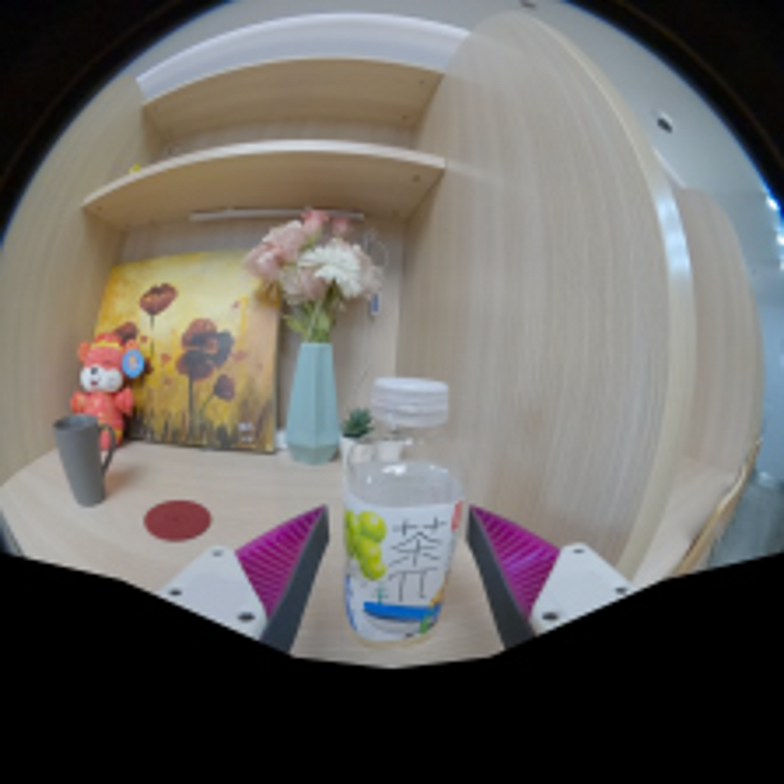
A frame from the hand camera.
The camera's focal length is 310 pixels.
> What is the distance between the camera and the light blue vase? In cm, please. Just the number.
47.0
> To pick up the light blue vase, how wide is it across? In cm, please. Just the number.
6.8
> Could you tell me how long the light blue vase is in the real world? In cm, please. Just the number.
19.5
